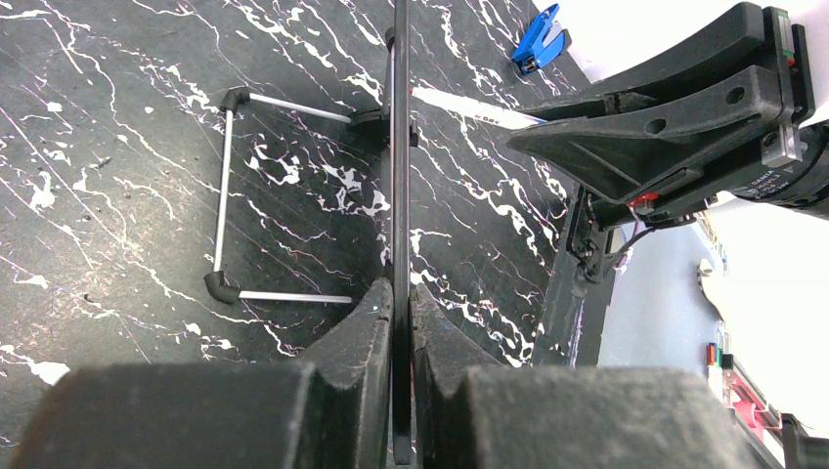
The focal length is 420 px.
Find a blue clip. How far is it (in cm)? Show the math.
Position in the image: (545, 41)
Edges: (530, 26), (555, 58)
Span in pixels = √((555 - 530)² + (58 - 26)²) = 41 px
Actual span ≈ 5.9 cm
Distance from the camera = focal length × actual span / span in pixels = 420 × 5.9 / 41 = 60.4 cm
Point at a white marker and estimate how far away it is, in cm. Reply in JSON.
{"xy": [467, 106], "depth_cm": 24.3}
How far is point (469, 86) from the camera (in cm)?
50.1
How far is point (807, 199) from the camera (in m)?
0.219
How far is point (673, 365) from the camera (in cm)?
67.2
